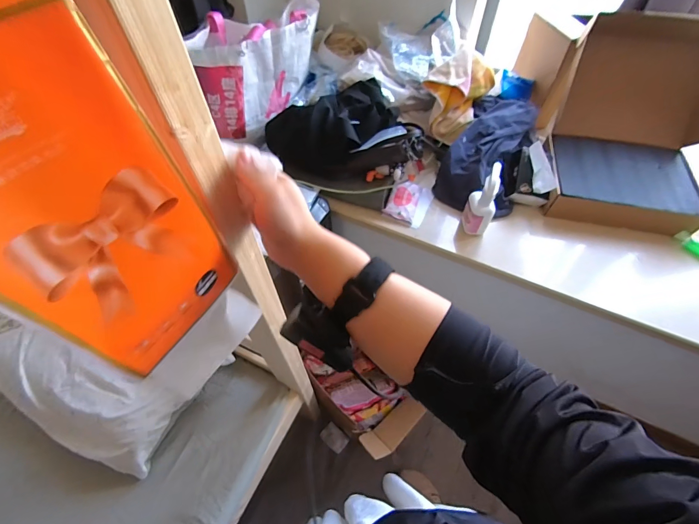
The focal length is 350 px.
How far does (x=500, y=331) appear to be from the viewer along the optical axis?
1.024 m

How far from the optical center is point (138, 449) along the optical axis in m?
0.728

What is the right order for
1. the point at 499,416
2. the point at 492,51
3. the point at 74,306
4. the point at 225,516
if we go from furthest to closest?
the point at 492,51 > the point at 225,516 > the point at 499,416 > the point at 74,306

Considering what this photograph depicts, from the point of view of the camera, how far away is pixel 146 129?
19.3 cm

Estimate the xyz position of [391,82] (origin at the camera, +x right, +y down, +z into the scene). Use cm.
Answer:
(12.4, -53.2, 103.8)

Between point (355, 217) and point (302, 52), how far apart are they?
447 millimetres

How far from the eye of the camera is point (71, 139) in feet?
0.573

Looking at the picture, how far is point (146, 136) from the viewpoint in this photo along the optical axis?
19.5 cm

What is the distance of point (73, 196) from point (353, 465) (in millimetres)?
1159

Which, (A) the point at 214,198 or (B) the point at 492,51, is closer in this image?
(A) the point at 214,198

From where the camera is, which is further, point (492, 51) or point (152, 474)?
point (492, 51)

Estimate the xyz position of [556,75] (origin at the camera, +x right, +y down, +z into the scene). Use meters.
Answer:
(0.592, -0.533, 1.002)

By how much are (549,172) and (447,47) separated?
518 mm

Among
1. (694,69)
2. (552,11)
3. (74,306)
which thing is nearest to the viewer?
(74,306)

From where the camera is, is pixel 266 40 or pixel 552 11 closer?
pixel 266 40

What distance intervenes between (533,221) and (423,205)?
0.303 metres

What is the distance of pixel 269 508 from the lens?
1.076 meters

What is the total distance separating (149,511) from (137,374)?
68.2cm

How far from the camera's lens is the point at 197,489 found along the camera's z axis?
74.8 cm

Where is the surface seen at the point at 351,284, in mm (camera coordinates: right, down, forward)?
(2, 19, 298)

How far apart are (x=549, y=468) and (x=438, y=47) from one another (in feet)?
3.734

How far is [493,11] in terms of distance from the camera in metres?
1.184

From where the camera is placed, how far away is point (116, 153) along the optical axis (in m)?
0.190
